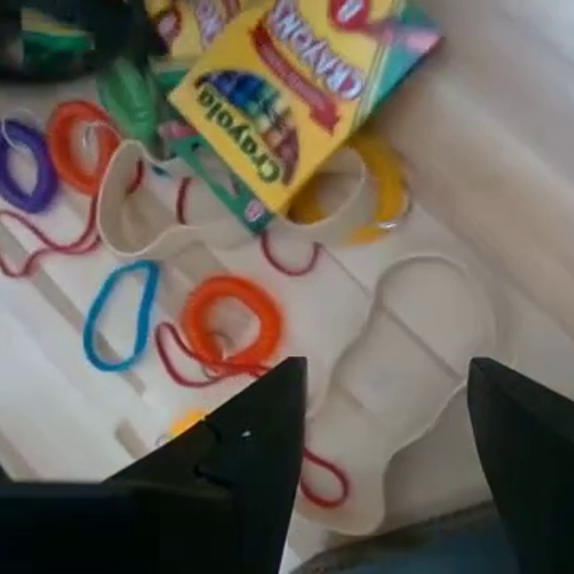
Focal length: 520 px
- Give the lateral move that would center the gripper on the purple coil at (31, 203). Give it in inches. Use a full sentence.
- To line the gripper up with the purple coil at (31, 203), it needs to move 7.5 inches left.
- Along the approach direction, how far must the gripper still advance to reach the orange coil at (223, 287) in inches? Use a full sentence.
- The forward offset of the orange coil at (223, 287) from the gripper's fingertips along the gripper's axis is 5.8 inches.
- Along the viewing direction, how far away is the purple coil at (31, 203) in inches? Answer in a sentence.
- The camera's distance to the purple coil at (31, 203) comes out to 11.9 inches.
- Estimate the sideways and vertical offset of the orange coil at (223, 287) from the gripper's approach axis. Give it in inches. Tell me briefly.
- Shift 2.7 inches left and 1.4 inches down.
